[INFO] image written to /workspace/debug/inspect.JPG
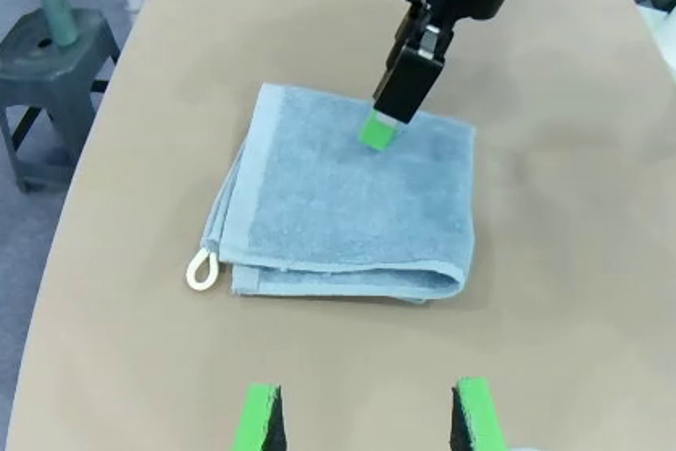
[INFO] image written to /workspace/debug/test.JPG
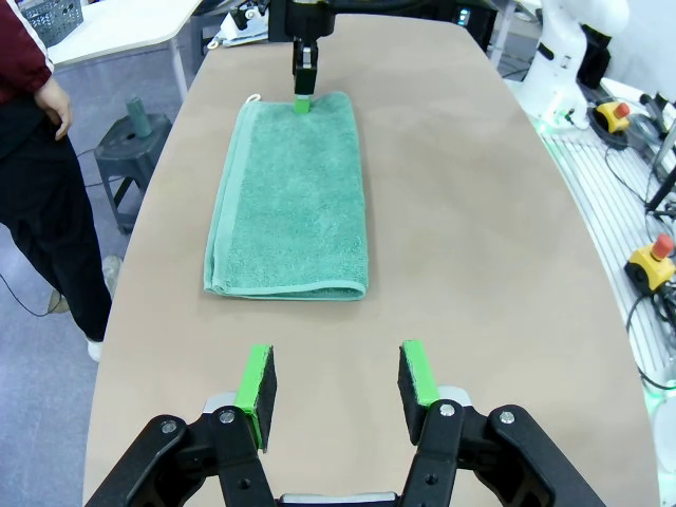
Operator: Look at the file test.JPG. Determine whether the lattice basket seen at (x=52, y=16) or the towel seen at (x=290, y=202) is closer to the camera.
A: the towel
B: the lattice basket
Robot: A
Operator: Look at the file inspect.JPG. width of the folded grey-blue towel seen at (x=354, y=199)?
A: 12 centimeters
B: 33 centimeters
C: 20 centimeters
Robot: C
